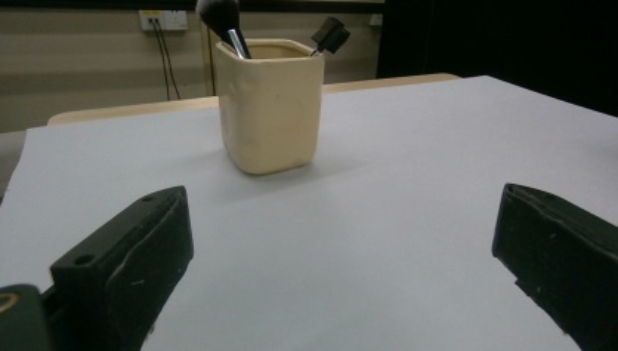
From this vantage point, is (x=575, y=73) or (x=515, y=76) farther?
(x=515, y=76)

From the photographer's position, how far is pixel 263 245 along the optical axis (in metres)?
0.23

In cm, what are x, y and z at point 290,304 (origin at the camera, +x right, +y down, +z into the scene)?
(-1.1, 7.8, 19.3)

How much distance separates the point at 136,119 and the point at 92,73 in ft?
3.57

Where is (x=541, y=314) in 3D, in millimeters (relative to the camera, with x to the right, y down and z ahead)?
(146, 87, 199)

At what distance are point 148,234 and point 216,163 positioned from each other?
25.9 cm

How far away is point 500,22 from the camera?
3.866ft

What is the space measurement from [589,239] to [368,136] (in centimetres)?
34.0

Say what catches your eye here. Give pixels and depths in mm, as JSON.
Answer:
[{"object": "cream holder", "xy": [269, 105], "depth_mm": 265}]

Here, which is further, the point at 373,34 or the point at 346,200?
the point at 373,34

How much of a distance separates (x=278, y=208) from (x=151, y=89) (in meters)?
1.33

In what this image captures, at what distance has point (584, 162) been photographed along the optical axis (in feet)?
1.26

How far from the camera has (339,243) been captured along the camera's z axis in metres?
0.24

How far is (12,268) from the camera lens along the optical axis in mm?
201

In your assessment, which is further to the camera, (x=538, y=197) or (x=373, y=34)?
(x=373, y=34)

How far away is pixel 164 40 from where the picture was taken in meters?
1.30

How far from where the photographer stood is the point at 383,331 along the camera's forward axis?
182 mm

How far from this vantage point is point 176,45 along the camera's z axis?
1333mm
